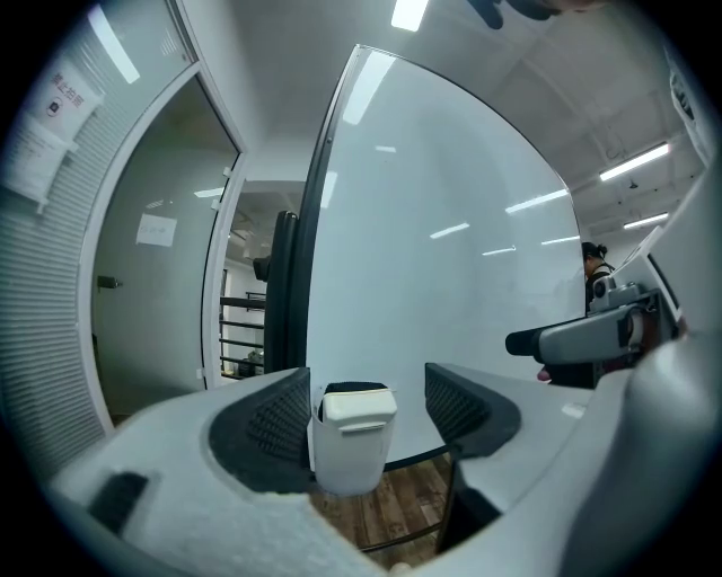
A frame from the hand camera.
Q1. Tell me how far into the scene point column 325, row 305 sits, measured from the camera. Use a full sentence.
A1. Measured from the camera, point column 325, row 305 is 16.7 cm away.

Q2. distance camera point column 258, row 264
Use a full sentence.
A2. The camera is separated from point column 258, row 264 by 14.9 cm.

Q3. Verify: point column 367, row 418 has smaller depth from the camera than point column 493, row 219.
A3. Yep

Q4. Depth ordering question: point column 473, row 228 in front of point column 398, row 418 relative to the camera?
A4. Nope

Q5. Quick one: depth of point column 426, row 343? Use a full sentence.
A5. From where the picture was taken, point column 426, row 343 is about 19.5 cm away.

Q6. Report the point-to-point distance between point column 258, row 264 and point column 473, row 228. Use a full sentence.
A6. The 3D distance between point column 258, row 264 and point column 473, row 228 comes to 28.5 cm.

